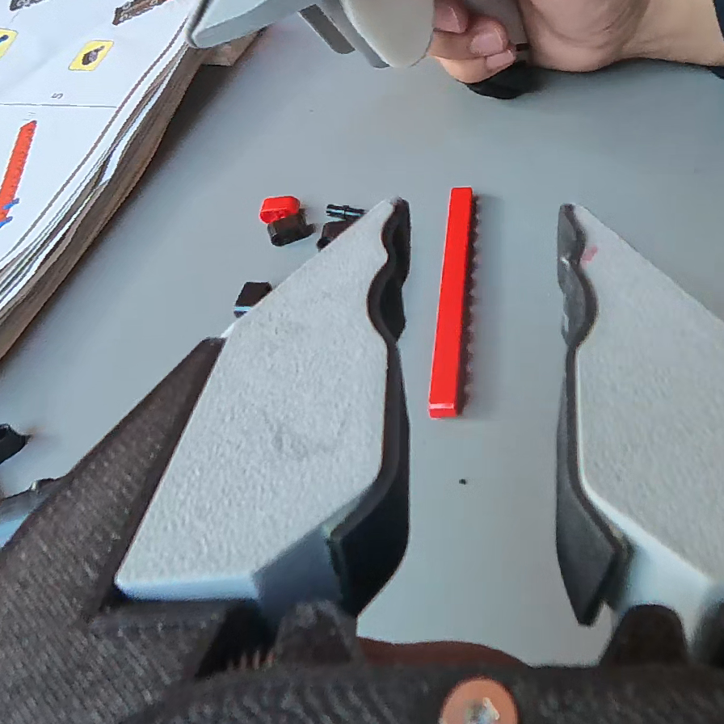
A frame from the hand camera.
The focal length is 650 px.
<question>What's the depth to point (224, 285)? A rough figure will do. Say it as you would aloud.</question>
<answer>Twenty-six centimetres</answer>
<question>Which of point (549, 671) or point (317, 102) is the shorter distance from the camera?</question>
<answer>Point (549, 671)</answer>
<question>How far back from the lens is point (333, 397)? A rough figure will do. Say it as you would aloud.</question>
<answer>Nine centimetres</answer>
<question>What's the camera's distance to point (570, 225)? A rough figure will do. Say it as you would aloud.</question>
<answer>Eleven centimetres</answer>
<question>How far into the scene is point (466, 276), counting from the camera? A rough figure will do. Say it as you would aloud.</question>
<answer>Twenty-three centimetres</answer>
